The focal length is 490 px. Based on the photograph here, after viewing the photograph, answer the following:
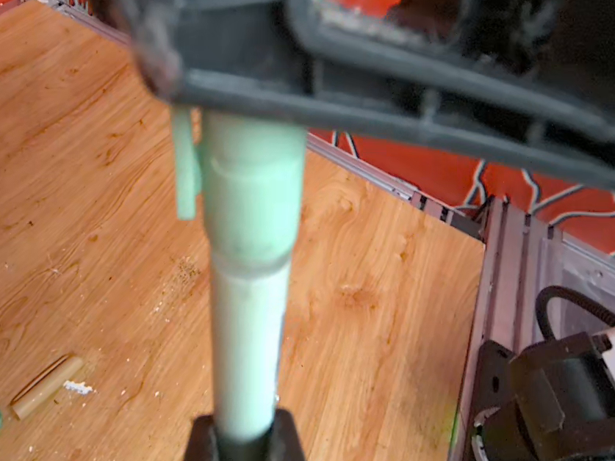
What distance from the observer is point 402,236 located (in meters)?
0.608

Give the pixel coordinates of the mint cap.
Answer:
(254, 206)

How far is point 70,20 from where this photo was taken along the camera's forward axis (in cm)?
65.6

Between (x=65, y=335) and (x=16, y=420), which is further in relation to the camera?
(x=65, y=335)

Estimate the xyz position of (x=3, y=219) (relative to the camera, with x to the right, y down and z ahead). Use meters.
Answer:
(-0.301, -0.010, 0.450)

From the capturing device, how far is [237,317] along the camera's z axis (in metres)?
0.073

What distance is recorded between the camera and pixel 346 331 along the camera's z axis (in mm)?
511

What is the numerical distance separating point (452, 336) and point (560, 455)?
0.164m

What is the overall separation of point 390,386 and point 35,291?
33.3cm

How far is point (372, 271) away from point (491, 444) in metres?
0.179

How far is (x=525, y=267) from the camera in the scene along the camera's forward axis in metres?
0.642

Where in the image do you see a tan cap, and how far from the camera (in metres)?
(44, 385), 0.381 metres

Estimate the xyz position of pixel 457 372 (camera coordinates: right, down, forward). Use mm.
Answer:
(137, 123, 526)

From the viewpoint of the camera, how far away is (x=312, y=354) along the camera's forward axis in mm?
485

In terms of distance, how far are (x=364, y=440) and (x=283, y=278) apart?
41.6 centimetres

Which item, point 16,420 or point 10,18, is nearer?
point 16,420

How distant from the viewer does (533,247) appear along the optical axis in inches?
26.39

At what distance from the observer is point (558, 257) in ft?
2.202
